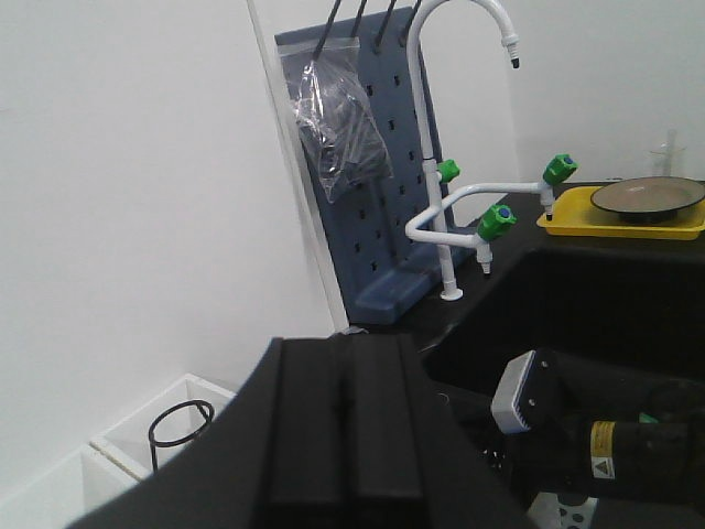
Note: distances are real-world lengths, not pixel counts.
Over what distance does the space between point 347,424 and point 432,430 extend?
0.014 meters

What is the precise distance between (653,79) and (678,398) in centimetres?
103.4

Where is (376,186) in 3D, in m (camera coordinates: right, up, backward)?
(0.073, 0.104, -1.065)

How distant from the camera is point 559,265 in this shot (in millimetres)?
1138

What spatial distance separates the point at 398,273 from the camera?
110.5 cm

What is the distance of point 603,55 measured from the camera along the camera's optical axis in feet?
4.292

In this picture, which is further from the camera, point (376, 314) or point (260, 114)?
point (376, 314)

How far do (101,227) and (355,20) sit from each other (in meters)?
0.573

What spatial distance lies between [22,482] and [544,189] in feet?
2.935

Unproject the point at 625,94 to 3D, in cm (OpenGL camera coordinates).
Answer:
(68.9, 35.1, -131.4)

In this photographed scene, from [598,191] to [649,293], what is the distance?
1.044 feet

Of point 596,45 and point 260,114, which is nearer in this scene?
point 260,114

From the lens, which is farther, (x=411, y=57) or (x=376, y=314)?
(x=376, y=314)

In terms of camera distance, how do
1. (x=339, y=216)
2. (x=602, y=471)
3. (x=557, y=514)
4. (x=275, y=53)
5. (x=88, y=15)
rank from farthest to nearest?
1. (x=339, y=216)
2. (x=275, y=53)
3. (x=88, y=15)
4. (x=557, y=514)
5. (x=602, y=471)

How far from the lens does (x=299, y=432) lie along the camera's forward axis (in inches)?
3.33

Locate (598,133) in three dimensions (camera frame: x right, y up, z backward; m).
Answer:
(0.665, 0.271, -1.395)

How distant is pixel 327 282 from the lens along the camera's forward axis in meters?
1.012

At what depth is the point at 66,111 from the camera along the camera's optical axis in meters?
0.662

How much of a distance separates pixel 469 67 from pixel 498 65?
0.154 metres

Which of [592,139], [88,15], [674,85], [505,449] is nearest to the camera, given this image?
[505,449]

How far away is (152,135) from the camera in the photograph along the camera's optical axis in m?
0.746

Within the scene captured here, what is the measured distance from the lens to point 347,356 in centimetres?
10.3

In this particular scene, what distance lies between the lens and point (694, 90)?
121.6 centimetres
